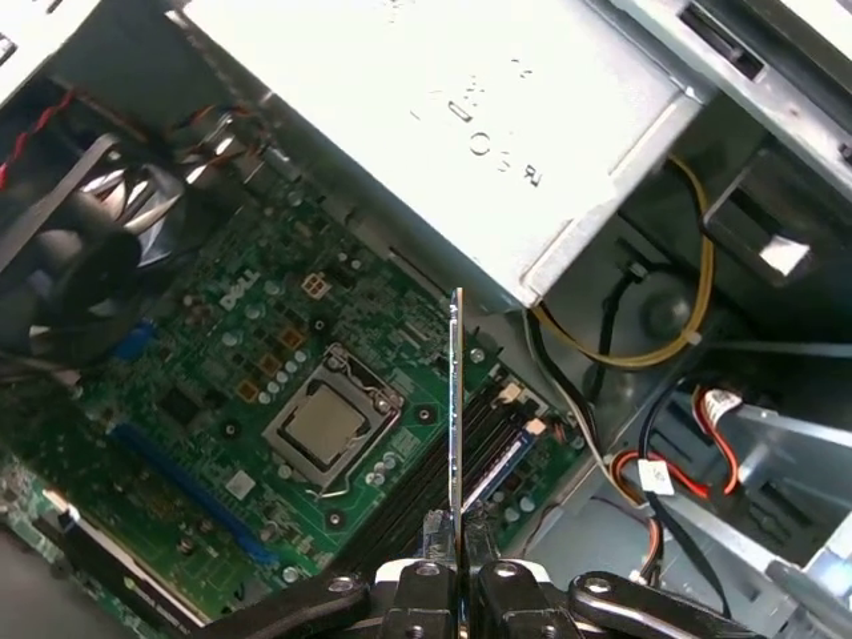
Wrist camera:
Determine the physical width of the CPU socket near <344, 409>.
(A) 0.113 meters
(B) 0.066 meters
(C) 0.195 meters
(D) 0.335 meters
(B)

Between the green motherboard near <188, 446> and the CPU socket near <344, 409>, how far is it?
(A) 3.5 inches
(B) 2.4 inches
(A)

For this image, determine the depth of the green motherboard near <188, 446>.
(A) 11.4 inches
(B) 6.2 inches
(A)

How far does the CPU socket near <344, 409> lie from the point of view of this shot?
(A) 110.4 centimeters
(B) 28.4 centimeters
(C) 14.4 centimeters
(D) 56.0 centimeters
(B)

